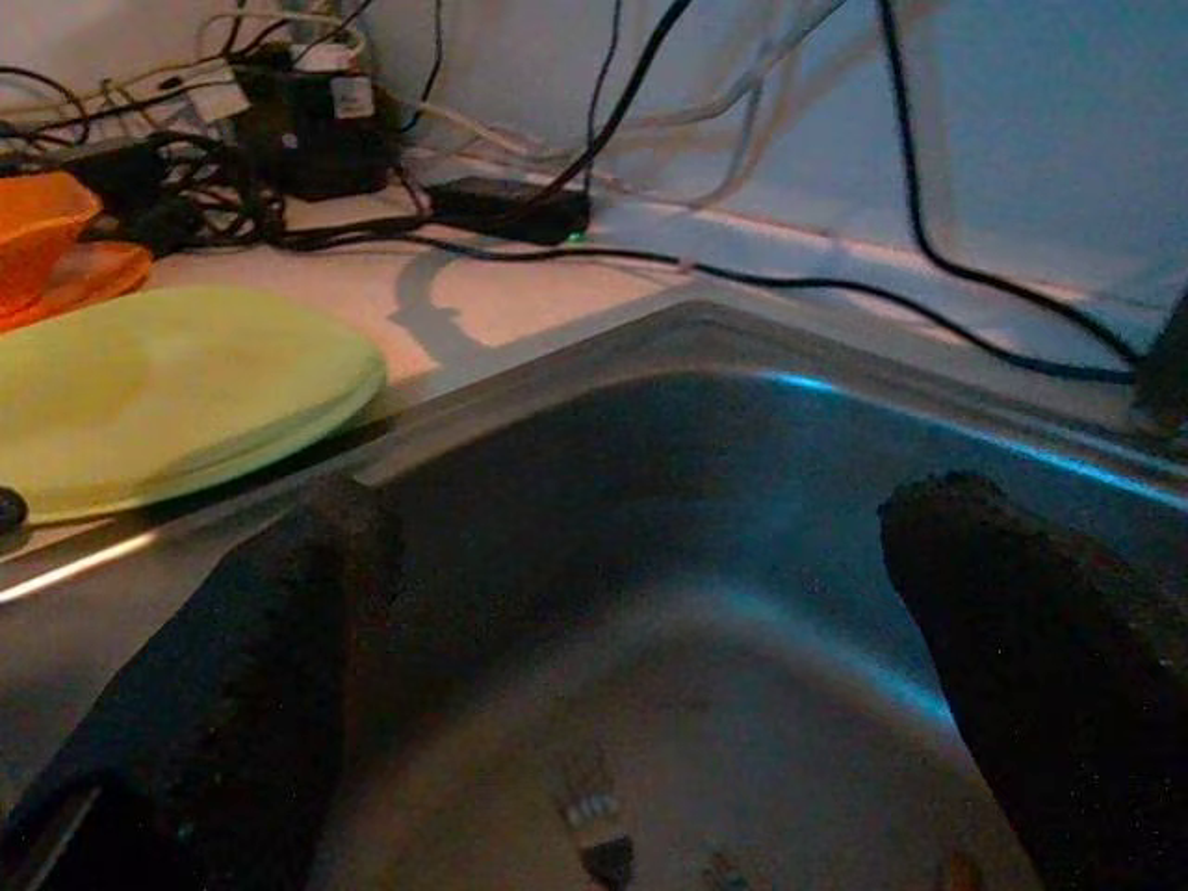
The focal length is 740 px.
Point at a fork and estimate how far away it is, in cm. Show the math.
Position in the image: (587, 808)
Edge pixels: (568, 831), (618, 815)
Span in the image = sqrt((618 - 568)^2 + (831 - 815)^2) = 52 px
Real span ≈ 2.6 cm
Depth = focal length * real span / span in the image = 740 * 2.6 / 52 = 37.0 cm
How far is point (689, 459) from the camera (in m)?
0.425
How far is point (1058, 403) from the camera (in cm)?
36.7
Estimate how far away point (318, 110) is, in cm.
68.0
